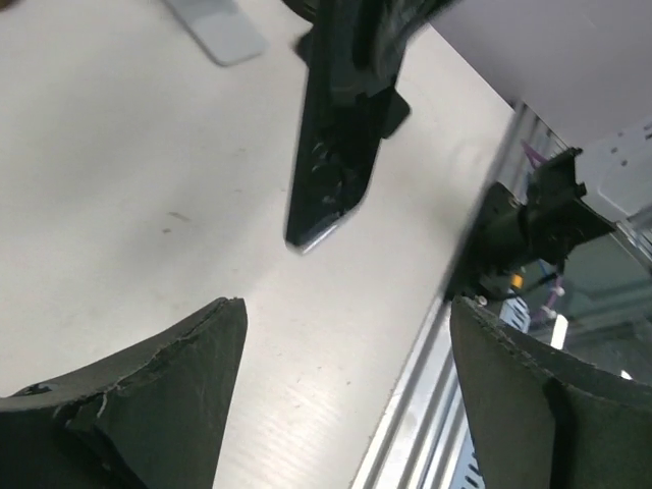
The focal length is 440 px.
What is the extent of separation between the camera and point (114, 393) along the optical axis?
71 millimetres

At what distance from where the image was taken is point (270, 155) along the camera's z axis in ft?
1.36

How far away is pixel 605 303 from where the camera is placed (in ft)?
2.08

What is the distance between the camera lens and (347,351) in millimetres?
380

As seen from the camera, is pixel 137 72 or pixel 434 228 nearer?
pixel 137 72

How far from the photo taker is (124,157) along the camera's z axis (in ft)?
1.15

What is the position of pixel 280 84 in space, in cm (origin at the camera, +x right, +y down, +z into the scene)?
(-4.6, -16.3, 45.4)

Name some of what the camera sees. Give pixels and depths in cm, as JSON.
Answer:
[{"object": "phone", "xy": [335, 164], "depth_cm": 20.4}]

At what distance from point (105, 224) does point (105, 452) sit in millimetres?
290

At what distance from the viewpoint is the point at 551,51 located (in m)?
0.62

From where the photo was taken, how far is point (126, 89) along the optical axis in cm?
37.3

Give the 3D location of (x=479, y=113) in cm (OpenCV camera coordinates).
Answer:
(21.6, -18.4, 61.1)

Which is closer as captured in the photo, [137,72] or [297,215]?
[297,215]

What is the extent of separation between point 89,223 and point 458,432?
36.0 centimetres

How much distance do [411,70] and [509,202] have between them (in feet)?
0.70

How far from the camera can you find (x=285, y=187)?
0.41 meters

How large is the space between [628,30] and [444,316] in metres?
0.47

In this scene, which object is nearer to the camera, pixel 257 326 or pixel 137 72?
pixel 257 326
